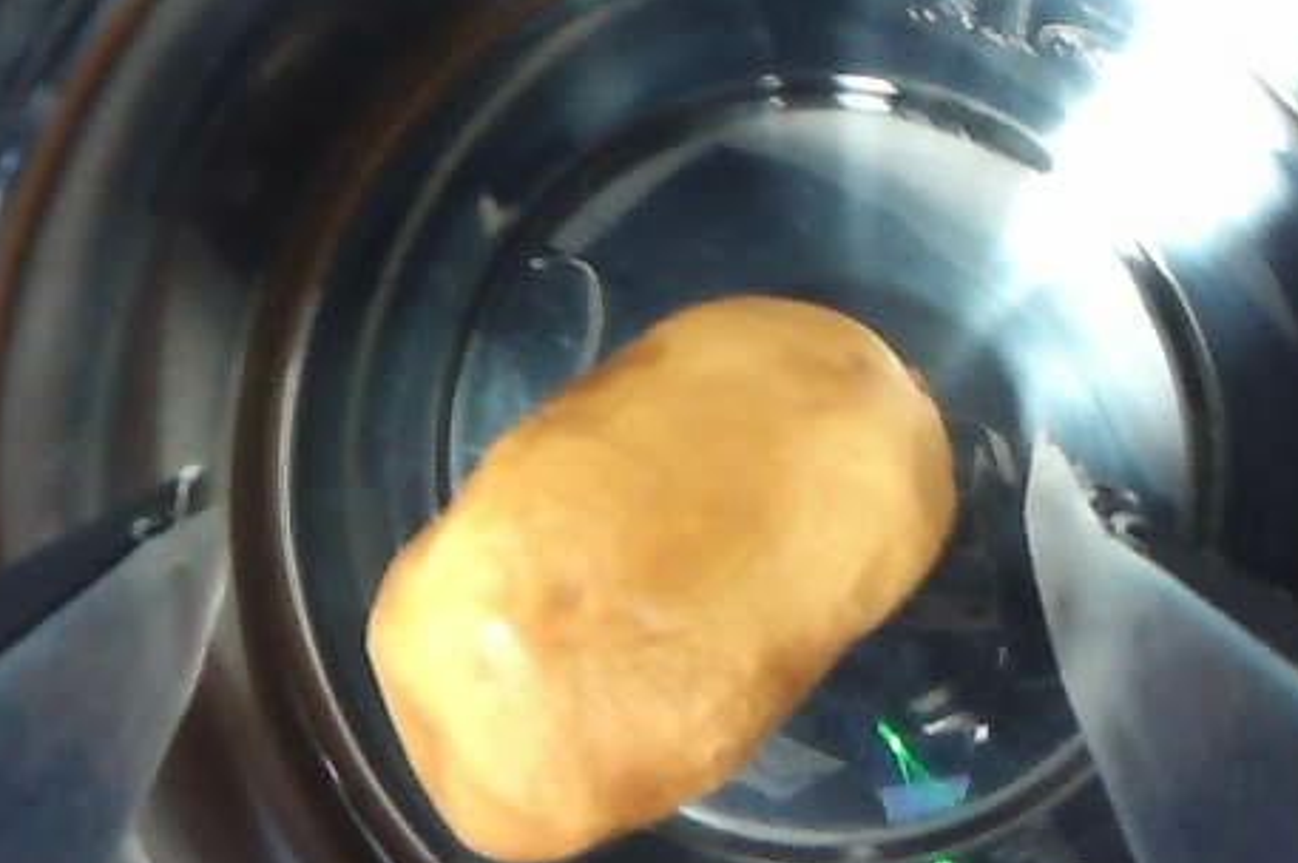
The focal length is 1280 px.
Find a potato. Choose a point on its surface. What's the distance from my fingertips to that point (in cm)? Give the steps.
Where the fingertips would meet: at (631, 503), depth ≈ 13.4 cm
Potato: at (671, 546), depth ≈ 16.1 cm
Ahead = object depth − fingertip depth = 16.1 − 13.4 = 2.7 cm
Right of the fingertips ≈ 0.5 cm
Down from the fingertips ≈ 1.1 cm
Distance = √(ahead² + right² + down²) = √(2.7² + 0.5² + 1.1²) = 3.0 cm
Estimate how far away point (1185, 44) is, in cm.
18.7
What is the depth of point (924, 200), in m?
0.238
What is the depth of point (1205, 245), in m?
0.205
